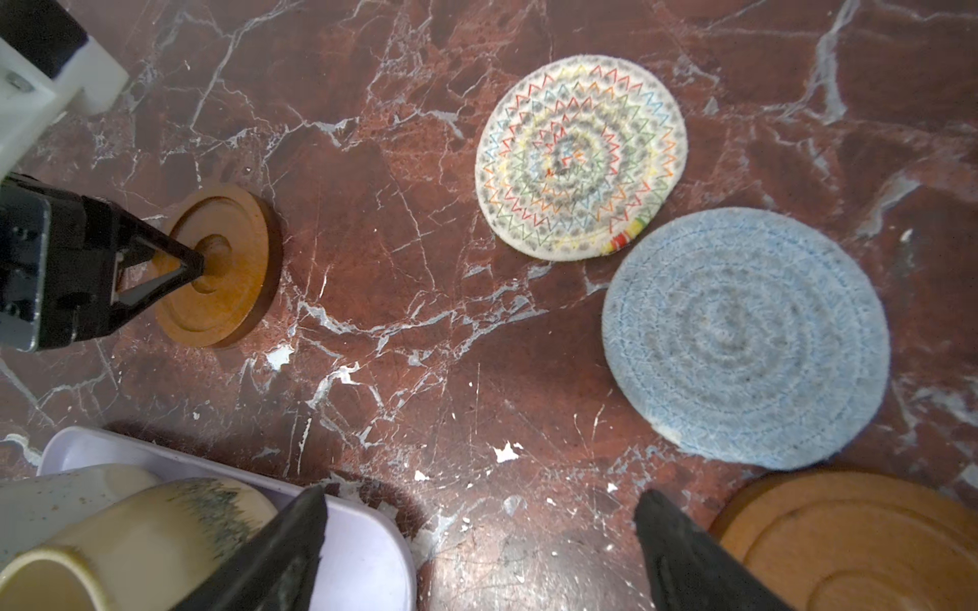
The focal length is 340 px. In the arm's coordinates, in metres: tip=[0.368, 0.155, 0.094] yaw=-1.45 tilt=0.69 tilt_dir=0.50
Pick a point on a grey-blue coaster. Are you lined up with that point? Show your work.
Grey-blue coaster: pixel (745, 332)
Where the gripper would land if it went straight down: (527, 444)
Error right in the image ~ 0.098 m
Error up in the image ~ 0.052 m
Image right, in the arm's axes = (cos(yaw), sin(yaw)) = (cos(-1.45), sin(-1.45)) = (0.121, -0.993)
Image up, in the arm's axes = (-sin(yaw), cos(yaw)) = (0.993, 0.121)
Move = error right * image right + error up * image up = 0.098 * (0.121, -0.993) + 0.052 * (0.993, 0.121) = (0.063, -0.091) m
New position = tip + move = (0.368, 0.155) + (0.063, -0.091) = (0.431, 0.064) m
Length of the move = sqrt(0.063**2 + (-0.091)**2) = 0.111 m
Lined up (within 0.02 m)? 0.111 >= 0.02, so no
